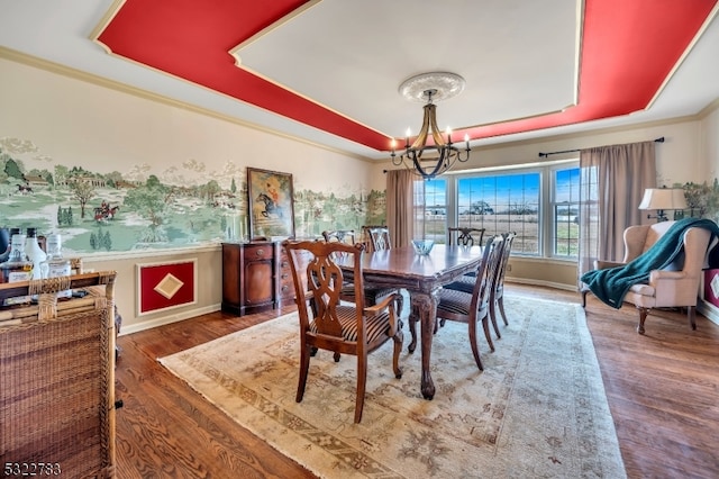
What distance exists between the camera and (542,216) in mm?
5109

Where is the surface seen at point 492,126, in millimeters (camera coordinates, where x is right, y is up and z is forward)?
(1854, 1573, 4395)

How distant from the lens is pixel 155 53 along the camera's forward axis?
2475 millimetres

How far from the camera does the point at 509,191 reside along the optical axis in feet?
17.8

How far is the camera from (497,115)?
3914 mm

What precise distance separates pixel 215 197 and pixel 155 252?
0.92 m

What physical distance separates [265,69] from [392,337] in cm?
248

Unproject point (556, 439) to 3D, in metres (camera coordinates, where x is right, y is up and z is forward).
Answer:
(1.00, -1.01, 1.60)

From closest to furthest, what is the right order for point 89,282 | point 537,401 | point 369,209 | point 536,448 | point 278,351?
1. point 89,282
2. point 536,448
3. point 537,401
4. point 278,351
5. point 369,209

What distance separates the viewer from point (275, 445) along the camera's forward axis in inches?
62.3

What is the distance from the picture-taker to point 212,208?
3.83 metres

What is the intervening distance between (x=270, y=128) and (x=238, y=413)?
3.67 m

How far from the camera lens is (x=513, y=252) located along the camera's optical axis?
541cm

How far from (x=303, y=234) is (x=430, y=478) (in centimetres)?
406

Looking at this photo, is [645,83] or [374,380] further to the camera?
[645,83]

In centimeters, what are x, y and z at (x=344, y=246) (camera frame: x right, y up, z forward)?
(-8, -4, 168)

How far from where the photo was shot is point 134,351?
8.82ft

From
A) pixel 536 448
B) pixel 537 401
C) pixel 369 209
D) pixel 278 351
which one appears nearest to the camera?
pixel 536 448

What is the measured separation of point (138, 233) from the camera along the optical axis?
3223 mm

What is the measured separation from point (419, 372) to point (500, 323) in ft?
4.85

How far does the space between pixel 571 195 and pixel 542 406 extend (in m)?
4.07

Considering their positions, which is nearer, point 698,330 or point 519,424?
point 519,424

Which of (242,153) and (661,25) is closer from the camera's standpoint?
(661,25)
